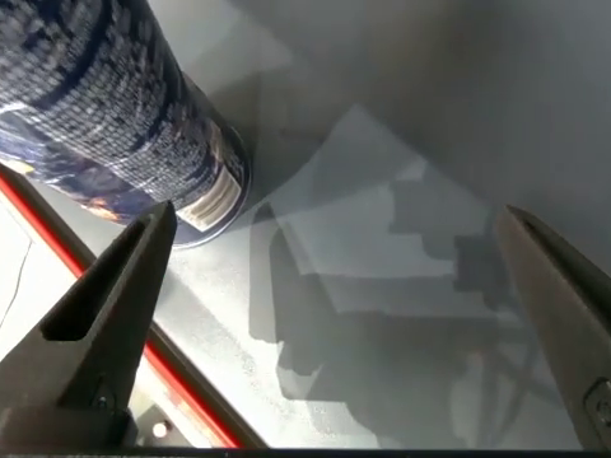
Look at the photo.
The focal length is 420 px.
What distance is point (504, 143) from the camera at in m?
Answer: 0.212m
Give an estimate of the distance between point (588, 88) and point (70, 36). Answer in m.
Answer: 0.242m
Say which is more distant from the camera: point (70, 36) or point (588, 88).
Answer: Point (588, 88)
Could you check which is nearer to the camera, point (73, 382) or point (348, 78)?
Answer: Point (73, 382)
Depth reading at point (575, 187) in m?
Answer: 0.204m
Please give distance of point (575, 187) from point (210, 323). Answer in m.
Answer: 0.193m
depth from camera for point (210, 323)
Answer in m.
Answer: 0.202m
